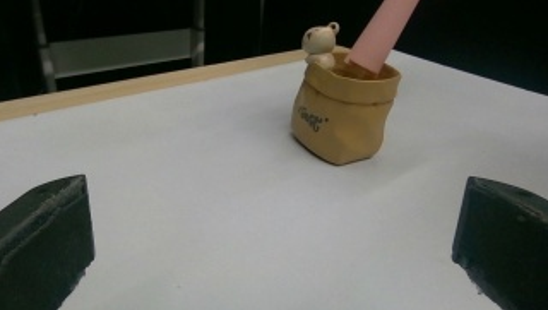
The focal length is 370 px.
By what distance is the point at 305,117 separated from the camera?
329 millimetres

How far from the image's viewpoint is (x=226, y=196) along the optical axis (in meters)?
0.271

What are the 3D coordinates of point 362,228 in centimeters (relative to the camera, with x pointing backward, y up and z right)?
(-26.1, -5.1, 6.0)

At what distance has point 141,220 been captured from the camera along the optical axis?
237 millimetres

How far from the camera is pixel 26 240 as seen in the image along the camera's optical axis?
5.5cm

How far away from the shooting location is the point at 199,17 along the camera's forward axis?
6.044 feet

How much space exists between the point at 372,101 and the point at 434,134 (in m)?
0.147

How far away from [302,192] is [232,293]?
10.9 centimetres

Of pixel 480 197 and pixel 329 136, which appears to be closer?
pixel 480 197

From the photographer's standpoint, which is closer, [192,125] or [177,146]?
[177,146]

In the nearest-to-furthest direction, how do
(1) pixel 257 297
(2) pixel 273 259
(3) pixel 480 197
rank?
(3) pixel 480 197 → (1) pixel 257 297 → (2) pixel 273 259

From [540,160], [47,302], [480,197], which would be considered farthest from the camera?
[540,160]

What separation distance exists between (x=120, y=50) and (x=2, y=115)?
4.794 feet

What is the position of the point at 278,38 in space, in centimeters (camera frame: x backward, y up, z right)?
(-192.3, 59.4, 1.7)

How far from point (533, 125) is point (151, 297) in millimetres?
468

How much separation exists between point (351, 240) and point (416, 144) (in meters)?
0.174

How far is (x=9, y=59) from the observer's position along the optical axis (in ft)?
3.703

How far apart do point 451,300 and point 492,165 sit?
0.194 m

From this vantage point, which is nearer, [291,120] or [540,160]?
[291,120]

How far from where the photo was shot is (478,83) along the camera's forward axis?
578mm

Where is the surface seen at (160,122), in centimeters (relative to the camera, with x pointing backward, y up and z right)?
(-35.5, 3.2, -11.1)

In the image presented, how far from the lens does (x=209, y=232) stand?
23.7 cm

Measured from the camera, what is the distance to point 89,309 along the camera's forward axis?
0.178 metres
